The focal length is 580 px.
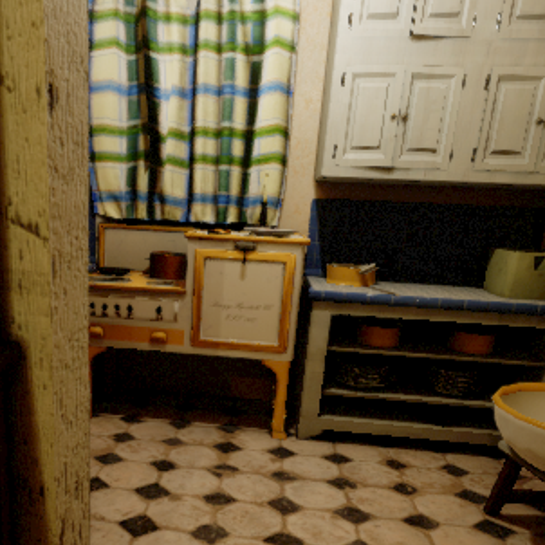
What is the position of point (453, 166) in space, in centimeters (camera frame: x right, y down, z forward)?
(84, -47, 312)

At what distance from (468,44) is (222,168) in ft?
4.26

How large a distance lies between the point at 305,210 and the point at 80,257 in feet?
8.39

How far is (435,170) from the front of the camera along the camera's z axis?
312cm

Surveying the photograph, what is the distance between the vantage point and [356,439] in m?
3.18

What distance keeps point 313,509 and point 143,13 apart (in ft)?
8.91

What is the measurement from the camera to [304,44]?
3.51 m

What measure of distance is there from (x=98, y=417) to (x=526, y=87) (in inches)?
105

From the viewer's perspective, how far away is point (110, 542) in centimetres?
190

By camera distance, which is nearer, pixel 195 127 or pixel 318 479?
pixel 318 479

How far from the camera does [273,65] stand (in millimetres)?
3381

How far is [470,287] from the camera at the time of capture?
3536mm

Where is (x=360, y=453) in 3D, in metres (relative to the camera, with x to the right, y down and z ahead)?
(0.44, 0.95, 2.98)

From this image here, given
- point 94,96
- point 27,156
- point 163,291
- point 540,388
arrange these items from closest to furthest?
point 27,156, point 540,388, point 163,291, point 94,96

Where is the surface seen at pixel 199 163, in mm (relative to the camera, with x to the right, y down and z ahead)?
(-446, -601, 3481)

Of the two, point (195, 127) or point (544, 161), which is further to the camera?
point (195, 127)

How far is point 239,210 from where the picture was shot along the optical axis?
11.6ft

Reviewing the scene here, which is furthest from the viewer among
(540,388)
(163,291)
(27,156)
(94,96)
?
(94,96)

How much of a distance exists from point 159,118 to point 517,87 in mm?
1758

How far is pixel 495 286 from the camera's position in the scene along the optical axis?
3301mm

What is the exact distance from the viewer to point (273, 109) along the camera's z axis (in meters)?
3.42

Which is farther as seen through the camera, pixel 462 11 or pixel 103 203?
pixel 103 203

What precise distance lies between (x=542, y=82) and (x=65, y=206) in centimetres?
266
